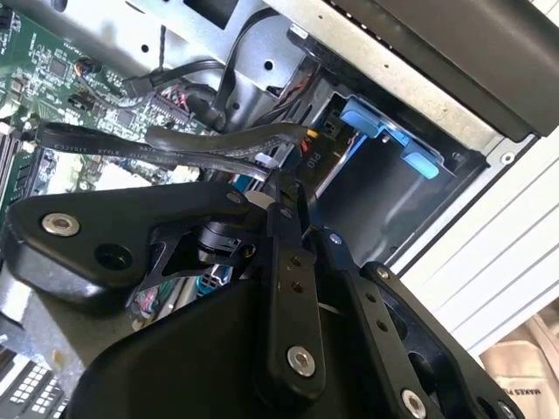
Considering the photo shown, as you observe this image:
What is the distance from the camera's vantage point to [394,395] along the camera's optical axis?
6.4 cm

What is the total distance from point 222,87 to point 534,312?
422 millimetres

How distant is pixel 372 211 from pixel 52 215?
0.572ft

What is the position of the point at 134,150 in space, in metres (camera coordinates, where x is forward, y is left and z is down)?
(0.143, 0.060, -0.024)

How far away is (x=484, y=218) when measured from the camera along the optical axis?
13.22 inches

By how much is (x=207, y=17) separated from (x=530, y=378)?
2.164ft

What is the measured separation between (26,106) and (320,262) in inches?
11.45

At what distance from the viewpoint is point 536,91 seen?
0.396 feet

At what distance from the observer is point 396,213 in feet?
0.622

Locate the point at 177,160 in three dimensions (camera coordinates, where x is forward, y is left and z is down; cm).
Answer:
(14.7, 4.3, -2.1)

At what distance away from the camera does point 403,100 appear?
125mm

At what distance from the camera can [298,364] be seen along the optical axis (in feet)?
0.206

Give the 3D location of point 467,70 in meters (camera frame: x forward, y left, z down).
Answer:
(0.118, -0.065, -0.048)

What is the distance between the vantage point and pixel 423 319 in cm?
9.8

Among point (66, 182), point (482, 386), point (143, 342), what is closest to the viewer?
point (143, 342)

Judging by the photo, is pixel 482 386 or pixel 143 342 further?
pixel 482 386

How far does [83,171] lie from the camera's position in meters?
0.302

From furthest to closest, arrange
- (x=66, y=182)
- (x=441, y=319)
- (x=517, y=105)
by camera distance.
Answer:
(x=441, y=319)
(x=66, y=182)
(x=517, y=105)

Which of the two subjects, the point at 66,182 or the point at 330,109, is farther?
the point at 66,182

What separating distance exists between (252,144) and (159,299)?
18.9 cm

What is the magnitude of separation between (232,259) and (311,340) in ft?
0.150

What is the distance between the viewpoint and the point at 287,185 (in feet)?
0.459
